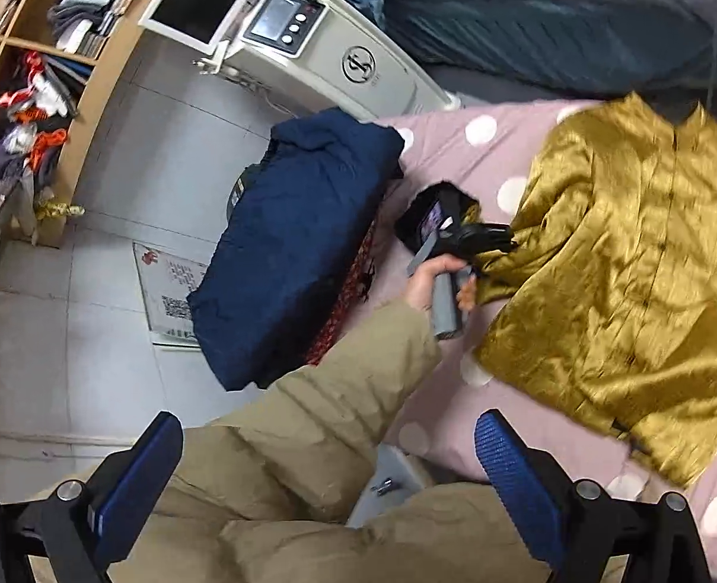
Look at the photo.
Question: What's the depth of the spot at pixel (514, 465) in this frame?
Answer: Around 93 millimeters.

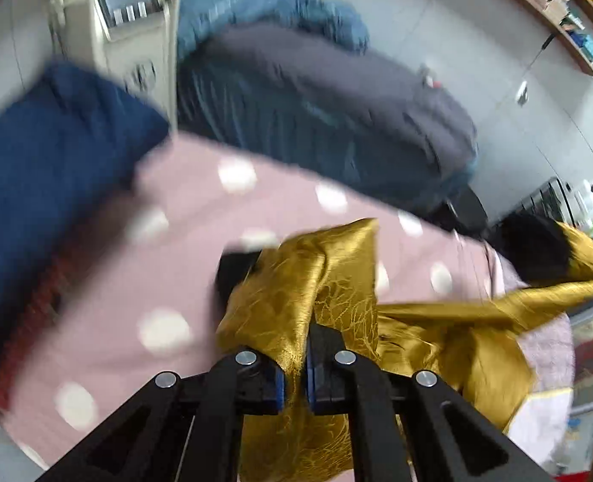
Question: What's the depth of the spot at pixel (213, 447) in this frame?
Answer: Around 44 millimeters.

